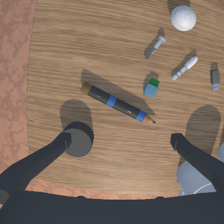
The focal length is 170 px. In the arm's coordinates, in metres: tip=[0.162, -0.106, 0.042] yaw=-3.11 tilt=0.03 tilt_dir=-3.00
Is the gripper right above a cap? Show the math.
Cap: pixel (79, 138)
Where the gripper would land: (119, 107)
Error right in the picture ~ -0.061 m
Error up in the picture ~ -0.047 m
Picture right, in the arm's axes = (cos(yaw), sin(yaw)) = (cos(-3.11), sin(-3.11)) = (-1.000, -0.032)
Picture up, in the arm's axes = (-sin(yaw), cos(yaw)) = (0.032, -1.000)
Move = error right * picture right + error up * picture up = -0.061 * (-1.000, -0.032) + (-0.047) * (0.032, -1.000) = (0.059, 0.049) m
New position = tip + move = (0.162, -0.106) + (0.059, 0.049) = (0.221, -0.057) m
Length of the move = sqrt(0.059**2 + 0.049**2) = 0.077 m
Lined up (within 0.02 m)? 0.077 >= 0.02, so no
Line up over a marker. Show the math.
Marker: pixel (115, 103)
Where the gripper would land: (119, 107)
Error right in the picture ~ -0.005 m
Error up in the picture ~ 0.007 m
Picture right, in the arm's axes = (cos(yaw), sin(yaw)) = (cos(-3.11), sin(-3.11)) = (-1.000, -0.032)
Picture up, in the arm's axes = (-sin(yaw), cos(yaw)) = (0.032, -1.000)
Move = error right * picture right + error up * picture up = -0.005 * (-1.000, -0.032) + 0.007 * (0.032, -1.000) = (0.005, -0.007) m
New position = tip + move = (0.162, -0.106) + (0.005, -0.007) = (0.167, -0.113) m
Length of the move = sqrt(0.005**2 + (-0.007)**2) = 0.009 m
Lined up to begin with (within 0.02 m)? 0.009 < 0.02, so yes
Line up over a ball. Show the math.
Ball: pixel (183, 17)
Where the gripper would land: (119, 107)
Error right in the picture ~ 0.085 m
Error up in the picture ~ 0.131 m
Picture right, in the arm's axes = (cos(yaw), sin(yaw)) = (cos(-3.11), sin(-3.11)) = (-1.000, -0.032)
Picture up, in the arm's axes = (-sin(yaw), cos(yaw)) = (0.032, -1.000)
Move = error right * picture right + error up * picture up = 0.085 * (-1.000, -0.032) + 0.131 * (0.032, -1.000) = (-0.081, -0.134) m
New position = tip + move = (0.162, -0.106) + (-0.081, -0.134) = (0.081, -0.240) m
Length of the move = sqrt((-0.081)**2 + (-0.134)**2) = 0.157 m
Lined up to begin with (within 0.02 m)? 0.157 >= 0.02, so no
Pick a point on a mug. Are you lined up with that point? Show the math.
Mug: pixel (192, 181)
Where the gripper would land: (119, 107)
Error right in the picture ~ 0.122 m
Error up in the picture ~ -0.120 m
Picture right, in the arm's axes = (cos(yaw), sin(yaw)) = (cos(-3.11), sin(-3.11)) = (-1.000, -0.032)
Picture up, in the arm's axes = (-sin(yaw), cos(yaw)) = (0.032, -1.000)
Move = error right * picture right + error up * picture up = 0.122 * (-1.000, -0.032) + (-0.120) * (0.032, -1.000) = (-0.126, 0.116) m
New position = tip + move = (0.162, -0.106) + (-0.126, 0.116) = (0.036, 0.010) m
Length of the move = sqrt((-0.126)**2 + 0.116**2) = 0.171 m
Lined up (within 0.02 m)? 0.171 >= 0.02, so no
